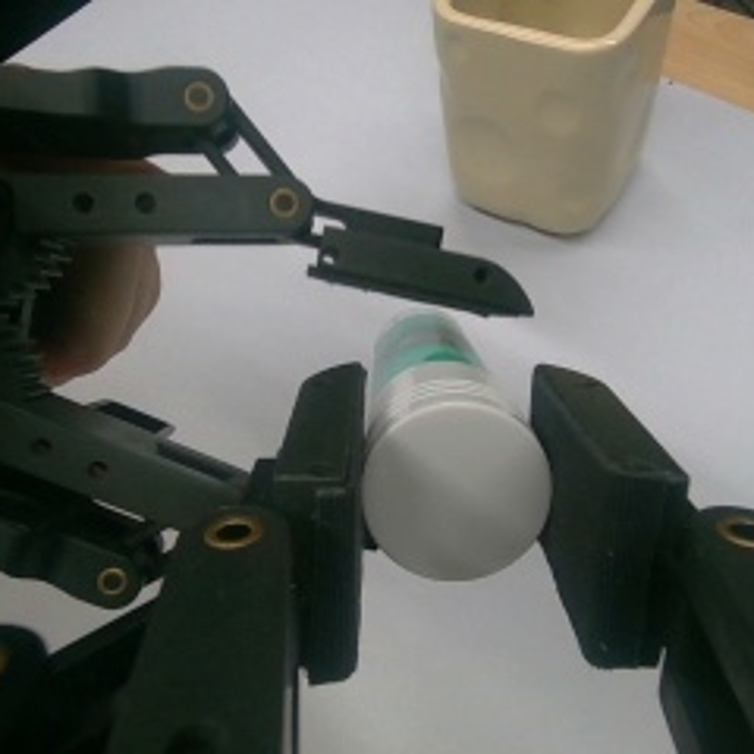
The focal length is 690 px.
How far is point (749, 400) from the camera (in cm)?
27.9
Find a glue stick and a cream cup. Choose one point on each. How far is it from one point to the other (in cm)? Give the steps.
Glue stick: pixel (450, 472), depth ~ 8.8 cm
Cream cup: pixel (551, 102), depth ~ 26.3 cm
Difference across the image ~ 13.2 cm
Depth difference = 26.3 - 8.8 = 17.5 cm
Straight-line distance = sqrt(difference across the image**2 + depth difference**2) = sqrt(13.2**2 + 17.5**2) = 21.9 cm
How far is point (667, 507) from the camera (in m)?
0.073
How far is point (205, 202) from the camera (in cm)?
12.1
